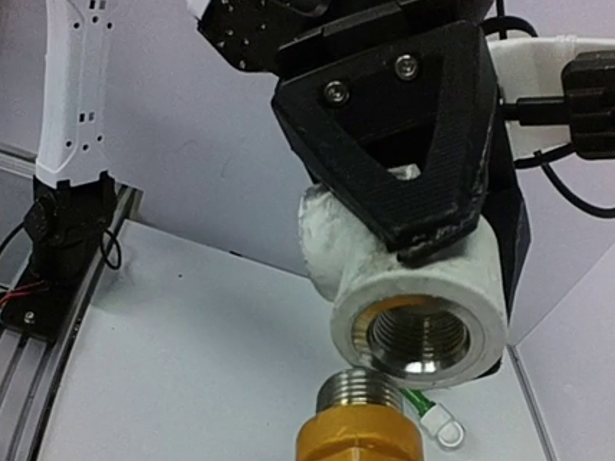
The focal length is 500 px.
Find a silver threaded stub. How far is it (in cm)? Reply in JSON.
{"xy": [357, 387], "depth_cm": 9.8}
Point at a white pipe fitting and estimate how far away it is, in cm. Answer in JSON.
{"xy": [426, 323], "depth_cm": 10.5}
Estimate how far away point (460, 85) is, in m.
0.112
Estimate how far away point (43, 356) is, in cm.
43.3
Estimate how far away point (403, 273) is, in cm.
9.1
